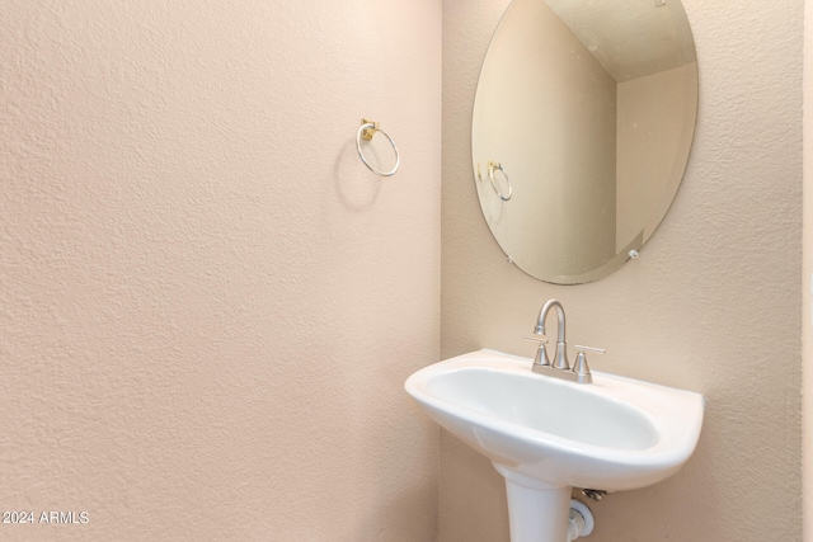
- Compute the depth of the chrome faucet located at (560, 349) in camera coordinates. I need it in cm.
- The depth is 93.7 centimetres.
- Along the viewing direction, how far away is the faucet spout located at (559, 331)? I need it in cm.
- Looks like 94.3 centimetres.
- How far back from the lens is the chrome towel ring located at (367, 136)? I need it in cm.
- Depth: 101.8 centimetres.
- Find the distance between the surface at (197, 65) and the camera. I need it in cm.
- Roughly 76.1 centimetres from the viewpoint.
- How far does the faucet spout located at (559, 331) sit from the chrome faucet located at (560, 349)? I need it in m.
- That's roughly 0.038 metres.
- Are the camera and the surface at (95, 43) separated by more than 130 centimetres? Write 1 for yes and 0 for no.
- 0
